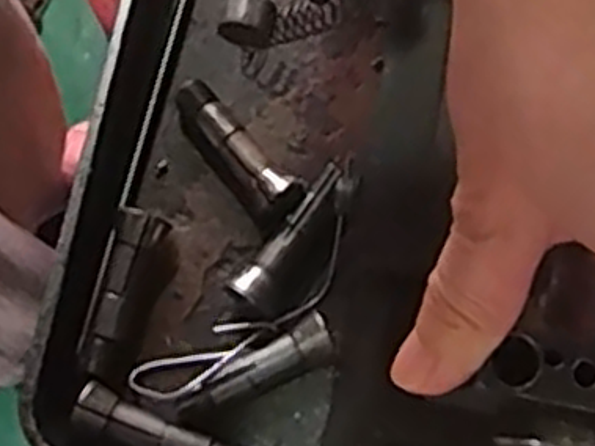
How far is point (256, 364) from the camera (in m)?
0.442
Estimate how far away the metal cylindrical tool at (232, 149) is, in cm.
48.4
